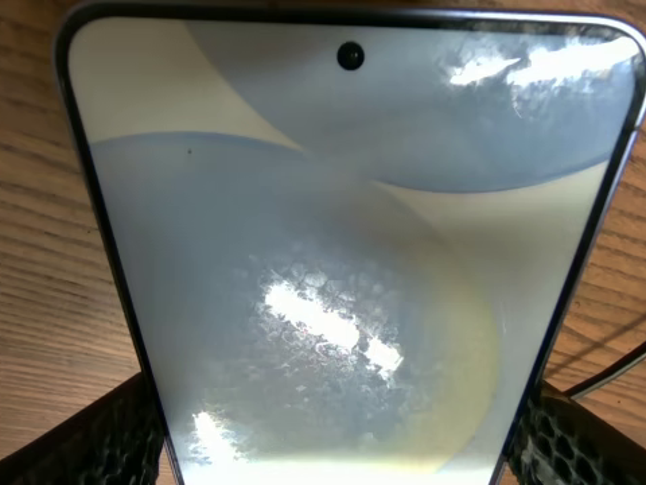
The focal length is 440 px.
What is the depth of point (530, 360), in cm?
7.7
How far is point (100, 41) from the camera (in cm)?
5.4
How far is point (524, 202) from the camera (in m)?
0.061
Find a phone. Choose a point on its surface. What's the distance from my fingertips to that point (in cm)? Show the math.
Where the fingertips would meet: at (342, 398), depth ≈ 9.5 cm
Phone: at (353, 162), depth ≈ 5.8 cm
Ahead = object depth - fingertip depth = 5.8 - 9.5 = -3.7 cm
Right of the fingertips ≈ 0.2 cm
Down from the fingertips ≈ -4.4 cm
Total distance = √(ahead² + right² + down²) = √((-3.7)² + 0.2² + (-4.4)²) = 5.8 cm
